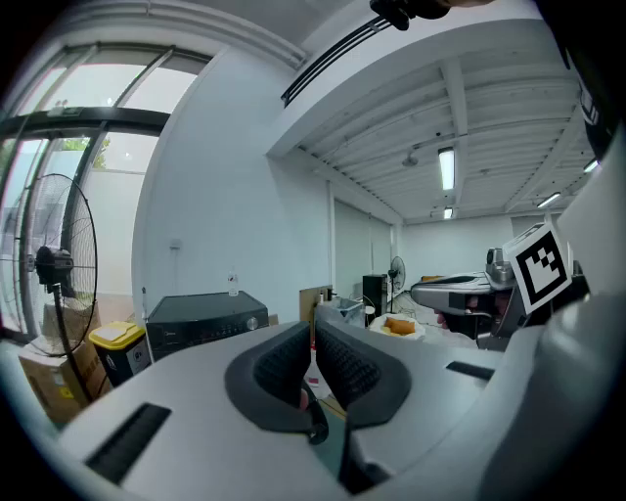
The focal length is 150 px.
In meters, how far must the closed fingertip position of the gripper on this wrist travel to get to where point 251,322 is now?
0.767

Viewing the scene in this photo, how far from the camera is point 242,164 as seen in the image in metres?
1.471

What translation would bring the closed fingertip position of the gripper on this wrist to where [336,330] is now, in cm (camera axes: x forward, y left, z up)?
(-1.9, -0.9, -0.3)

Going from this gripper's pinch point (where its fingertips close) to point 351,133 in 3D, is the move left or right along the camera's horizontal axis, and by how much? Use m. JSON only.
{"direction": "right", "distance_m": 0.520}

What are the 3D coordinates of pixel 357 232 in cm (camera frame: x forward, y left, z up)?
(333.0, -106.4, 33.4)

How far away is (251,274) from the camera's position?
1518mm

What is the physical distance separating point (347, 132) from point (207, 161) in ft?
5.605

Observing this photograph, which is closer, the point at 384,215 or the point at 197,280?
the point at 197,280

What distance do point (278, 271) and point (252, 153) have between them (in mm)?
1483

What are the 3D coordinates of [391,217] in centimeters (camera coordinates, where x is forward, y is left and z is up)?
(426.7, -251.4, 91.4)

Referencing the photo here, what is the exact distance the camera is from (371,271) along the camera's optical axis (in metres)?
3.698

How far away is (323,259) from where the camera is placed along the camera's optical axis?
2281mm

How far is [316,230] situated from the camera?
2222mm

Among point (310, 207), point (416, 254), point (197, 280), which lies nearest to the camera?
point (197, 280)

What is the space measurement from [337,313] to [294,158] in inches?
84.66

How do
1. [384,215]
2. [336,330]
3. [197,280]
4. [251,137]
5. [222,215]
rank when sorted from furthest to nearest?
[384,215], [251,137], [222,215], [197,280], [336,330]

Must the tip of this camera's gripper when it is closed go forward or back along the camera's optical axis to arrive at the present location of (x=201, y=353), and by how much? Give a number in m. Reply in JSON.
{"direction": "back", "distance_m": 0.055}

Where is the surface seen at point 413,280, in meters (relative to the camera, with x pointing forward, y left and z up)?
(4.775, -3.757, -1.244)

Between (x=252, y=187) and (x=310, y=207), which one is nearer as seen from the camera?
(x=252, y=187)

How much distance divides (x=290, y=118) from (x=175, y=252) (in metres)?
1.761

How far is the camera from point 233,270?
40.66 inches

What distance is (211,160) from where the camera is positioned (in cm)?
124.5

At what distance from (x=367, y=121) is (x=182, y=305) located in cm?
246.8

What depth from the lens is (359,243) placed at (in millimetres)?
3358

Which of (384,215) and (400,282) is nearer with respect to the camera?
(400,282)

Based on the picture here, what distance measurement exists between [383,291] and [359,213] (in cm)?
186.6

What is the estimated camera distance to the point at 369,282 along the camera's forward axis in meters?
2.918
